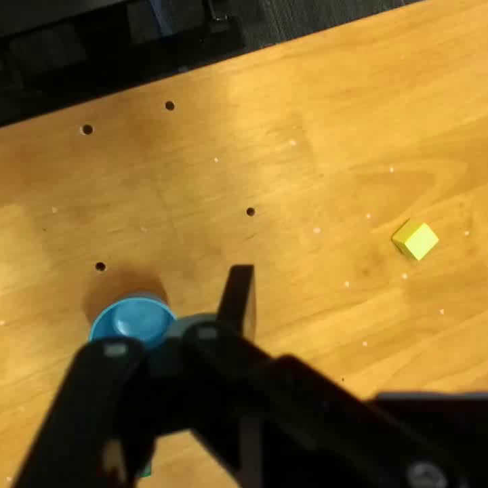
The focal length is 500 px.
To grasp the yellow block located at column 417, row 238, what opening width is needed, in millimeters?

approximately 43 millimeters

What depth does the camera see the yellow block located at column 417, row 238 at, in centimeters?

approximately 55.9 centimeters

